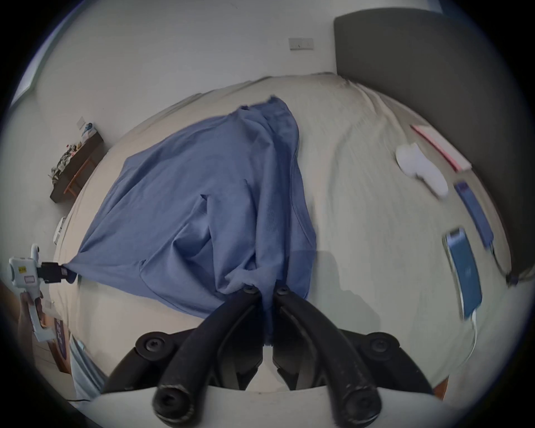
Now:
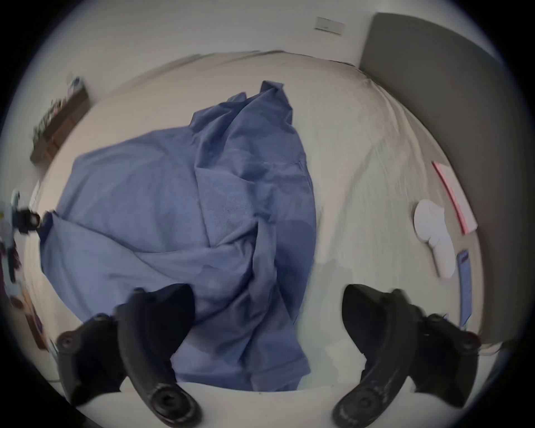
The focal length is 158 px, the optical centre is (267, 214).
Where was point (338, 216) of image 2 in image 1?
[332, 165]
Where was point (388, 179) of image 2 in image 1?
[368, 141]
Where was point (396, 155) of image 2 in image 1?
[374, 126]
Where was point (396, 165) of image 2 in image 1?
[374, 132]
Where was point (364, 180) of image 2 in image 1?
[347, 144]
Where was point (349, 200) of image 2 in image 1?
[338, 156]
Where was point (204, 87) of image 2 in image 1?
[219, 115]
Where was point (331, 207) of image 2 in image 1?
[325, 161]
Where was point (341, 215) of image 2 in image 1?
[334, 164]
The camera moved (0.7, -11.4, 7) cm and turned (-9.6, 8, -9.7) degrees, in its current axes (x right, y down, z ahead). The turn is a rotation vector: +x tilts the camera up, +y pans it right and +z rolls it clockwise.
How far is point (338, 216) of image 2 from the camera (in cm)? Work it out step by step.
In image 1: (332, 165)
Lens distortion: too large to triangulate
Depth ~ 18.3 cm
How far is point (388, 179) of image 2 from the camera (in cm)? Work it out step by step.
In image 1: (368, 141)
Lens distortion: too large to triangulate
Depth ~ 21.6 cm
